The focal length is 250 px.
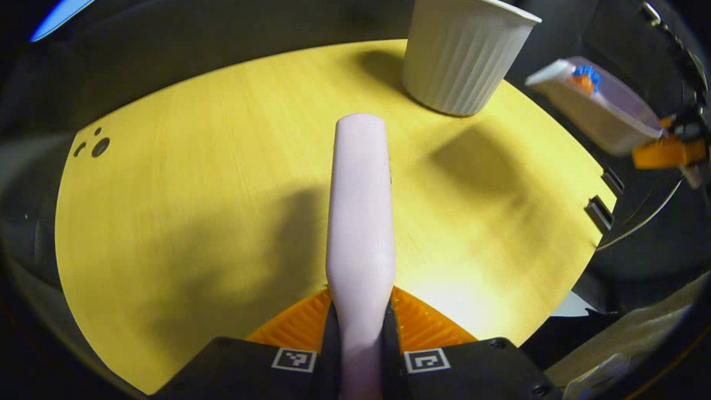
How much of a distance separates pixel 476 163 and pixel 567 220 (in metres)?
0.204

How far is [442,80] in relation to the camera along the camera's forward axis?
31.6 cm

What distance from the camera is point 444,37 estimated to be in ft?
0.819

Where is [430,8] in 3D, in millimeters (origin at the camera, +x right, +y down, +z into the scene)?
(102, -287, 225)

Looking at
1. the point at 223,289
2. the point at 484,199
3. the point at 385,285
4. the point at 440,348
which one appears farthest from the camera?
the point at 484,199

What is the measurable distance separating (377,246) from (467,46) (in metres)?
0.316

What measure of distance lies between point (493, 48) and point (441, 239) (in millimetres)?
293

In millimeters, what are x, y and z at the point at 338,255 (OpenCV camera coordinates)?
(-8, 30, 116)

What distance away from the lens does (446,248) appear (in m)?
0.264

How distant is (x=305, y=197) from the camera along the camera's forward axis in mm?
278

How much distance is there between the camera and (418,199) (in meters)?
0.291

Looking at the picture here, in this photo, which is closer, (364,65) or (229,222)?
(229,222)

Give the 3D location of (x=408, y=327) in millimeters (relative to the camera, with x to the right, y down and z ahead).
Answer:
(24, 69, 101)

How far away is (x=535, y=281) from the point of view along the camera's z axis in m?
0.248

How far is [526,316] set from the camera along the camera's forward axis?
0.224 meters

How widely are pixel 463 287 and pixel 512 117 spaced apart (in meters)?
0.397

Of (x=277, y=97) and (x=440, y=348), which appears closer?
(x=440, y=348)

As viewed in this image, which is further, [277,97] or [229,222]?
[277,97]

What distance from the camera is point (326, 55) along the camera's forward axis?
43.7 centimetres

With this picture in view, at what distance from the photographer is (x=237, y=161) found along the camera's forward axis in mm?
289

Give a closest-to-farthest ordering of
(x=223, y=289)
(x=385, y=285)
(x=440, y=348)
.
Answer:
(x=440, y=348) < (x=385, y=285) < (x=223, y=289)

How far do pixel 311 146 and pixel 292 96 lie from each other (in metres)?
0.128

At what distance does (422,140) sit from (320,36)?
0.352m
